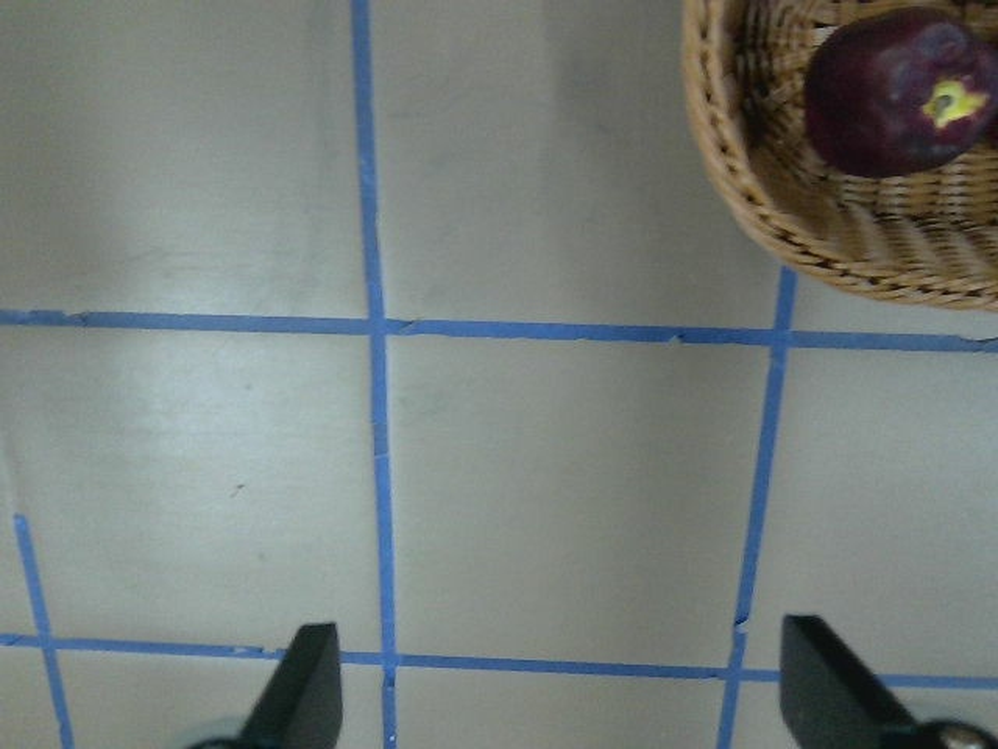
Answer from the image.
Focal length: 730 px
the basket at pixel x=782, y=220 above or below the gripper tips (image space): above
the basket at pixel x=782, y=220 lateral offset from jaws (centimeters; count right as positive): 11
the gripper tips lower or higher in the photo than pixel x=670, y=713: higher
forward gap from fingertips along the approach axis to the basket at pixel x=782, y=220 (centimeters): 18
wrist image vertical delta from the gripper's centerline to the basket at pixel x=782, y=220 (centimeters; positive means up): 11
